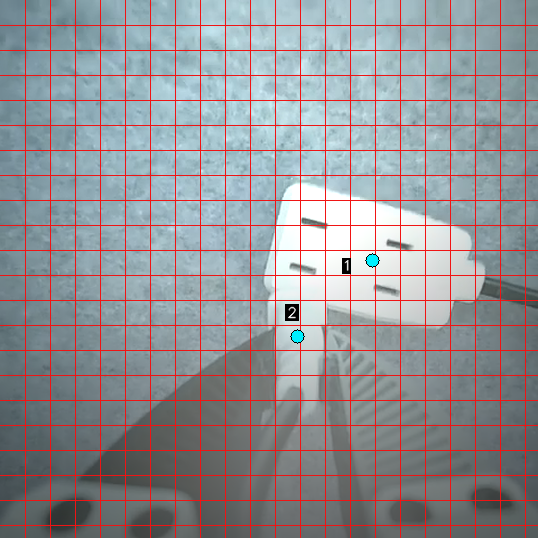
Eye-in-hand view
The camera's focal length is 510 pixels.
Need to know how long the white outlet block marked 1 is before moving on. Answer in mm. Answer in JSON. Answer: {"result_mm": 60}
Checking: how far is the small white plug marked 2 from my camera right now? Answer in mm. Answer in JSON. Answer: {"result_mm": 124}
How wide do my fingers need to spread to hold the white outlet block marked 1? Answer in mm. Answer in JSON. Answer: {"result_mm": 31}
